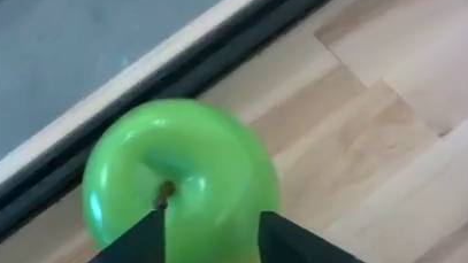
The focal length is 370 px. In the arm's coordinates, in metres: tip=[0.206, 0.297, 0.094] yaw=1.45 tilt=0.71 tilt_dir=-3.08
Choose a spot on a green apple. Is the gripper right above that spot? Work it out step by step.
Green apple: at (182, 186)
Where the gripper would land: (218, 237)
Offset right in the image ≈ -0.012 m
Offset up in the image ≈ 0.019 m
Image right, in the arm's axes = (cos(yaw), sin(yaw)) = (cos(1.45), sin(1.45)) = (0.121, 0.993)
Image up, in the arm's axes = (-sin(yaw), cos(yaw)) = (-0.993, 0.121)
Move = offset right × image right + offset up × image up = -0.012 × (0.121, 0.993) + 0.019 × (-0.993, 0.121) = (-0.020, -0.010) m
New position = tip + move = (0.206, 0.297) + (-0.020, -0.010) = (0.186, 0.287) m
Length of the move = √((-0.020)² + (-0.010)²) = 0.022 m
Lined up (within 0.02 m)? 0.022 ≥ 0.02, so no
